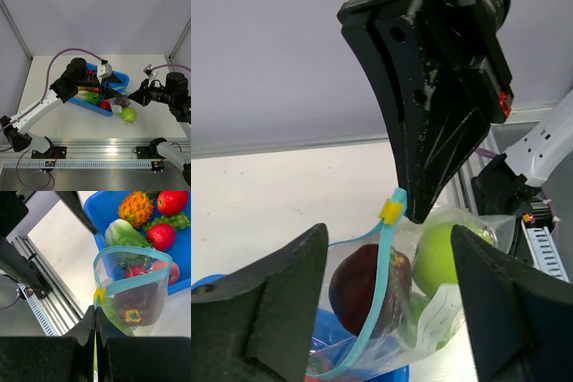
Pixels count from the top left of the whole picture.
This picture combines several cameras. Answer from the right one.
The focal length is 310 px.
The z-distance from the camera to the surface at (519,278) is 83 millimetres.
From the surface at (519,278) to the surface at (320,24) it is 622 millimetres.
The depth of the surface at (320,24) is 584 millimetres.
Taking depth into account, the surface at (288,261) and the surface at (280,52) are 631 millimetres apart.
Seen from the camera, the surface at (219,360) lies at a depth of 62 millimetres.
